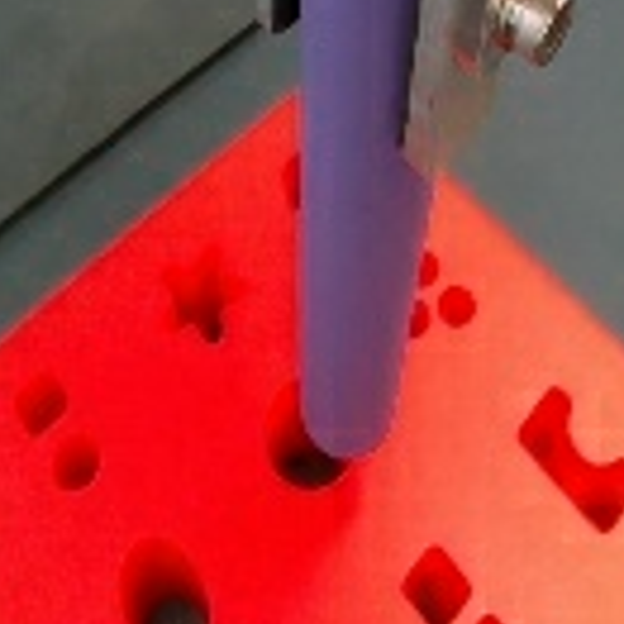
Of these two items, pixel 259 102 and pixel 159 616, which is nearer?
pixel 159 616

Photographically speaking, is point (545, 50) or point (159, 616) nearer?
point (545, 50)

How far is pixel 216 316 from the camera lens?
1.143ft

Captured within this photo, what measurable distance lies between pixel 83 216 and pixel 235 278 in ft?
0.386

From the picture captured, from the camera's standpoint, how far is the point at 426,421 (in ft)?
0.958

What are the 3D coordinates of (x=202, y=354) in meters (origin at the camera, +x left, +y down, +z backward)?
(0.044, 0.012, -0.304)

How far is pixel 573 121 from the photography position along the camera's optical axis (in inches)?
16.86

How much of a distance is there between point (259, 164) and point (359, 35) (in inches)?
8.66

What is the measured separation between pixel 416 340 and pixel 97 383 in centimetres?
12.8

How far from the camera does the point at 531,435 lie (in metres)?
0.314

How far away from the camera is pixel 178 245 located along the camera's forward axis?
0.326m

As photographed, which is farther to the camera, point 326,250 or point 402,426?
point 402,426

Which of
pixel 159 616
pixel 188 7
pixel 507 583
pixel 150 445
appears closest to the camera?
pixel 507 583

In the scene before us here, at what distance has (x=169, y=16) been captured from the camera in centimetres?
42.3

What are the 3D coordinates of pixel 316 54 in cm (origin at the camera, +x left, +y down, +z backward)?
(-0.1, -3.7, -13.9)

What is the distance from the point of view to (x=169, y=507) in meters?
0.277

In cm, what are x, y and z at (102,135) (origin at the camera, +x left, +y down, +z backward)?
(11.6, -7.4, -41.0)

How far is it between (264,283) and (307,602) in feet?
0.331

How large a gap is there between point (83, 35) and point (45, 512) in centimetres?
20.8

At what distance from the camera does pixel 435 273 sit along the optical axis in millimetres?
326

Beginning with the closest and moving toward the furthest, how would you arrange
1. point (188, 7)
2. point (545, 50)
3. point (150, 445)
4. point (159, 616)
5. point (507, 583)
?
point (545, 50), point (507, 583), point (150, 445), point (159, 616), point (188, 7)

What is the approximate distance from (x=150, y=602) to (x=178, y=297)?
0.094 metres

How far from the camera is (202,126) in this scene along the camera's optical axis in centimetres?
42.2
